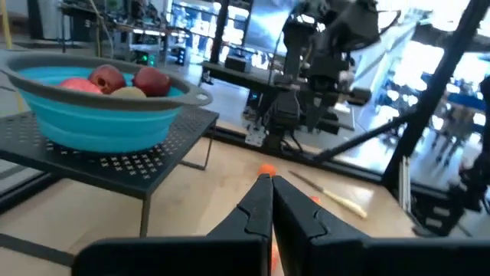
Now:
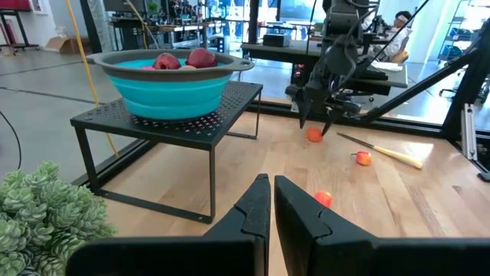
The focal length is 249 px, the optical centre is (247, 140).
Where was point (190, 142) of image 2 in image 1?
[120, 187]
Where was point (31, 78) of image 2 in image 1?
out of view
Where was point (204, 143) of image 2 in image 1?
[137, 190]
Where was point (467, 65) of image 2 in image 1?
[407, 122]
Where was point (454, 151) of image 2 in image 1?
[392, 200]
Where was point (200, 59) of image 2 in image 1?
[151, 81]
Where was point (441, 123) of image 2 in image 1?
[382, 172]
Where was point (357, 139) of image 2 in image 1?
[309, 181]
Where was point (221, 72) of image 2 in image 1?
[173, 104]
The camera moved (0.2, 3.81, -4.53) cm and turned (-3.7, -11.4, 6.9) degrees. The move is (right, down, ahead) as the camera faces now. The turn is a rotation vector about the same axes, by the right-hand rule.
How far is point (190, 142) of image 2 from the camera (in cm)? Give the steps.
In image 1: (120, 187)
Lens distortion: small
Corrected for the turn = (120, 187) rotated by (3.7, 11.4, -6.9) degrees = (183, 179)
Disparity in y = 179 - 142 = 37 px
Pixels from centre = 179 - 140 = 39 px
Depth = (focal length * move down - pixels from centre * move ahead) / disparity = (249 * 3.81 - 39 * (-4.53)) / 37 = (948.69 - (-176.67)) / 37 = 1125.36 / 37 = 30.4 cm
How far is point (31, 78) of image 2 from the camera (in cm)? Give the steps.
In image 1: out of view, so can't triangulate
Depth ~ 406.4 cm
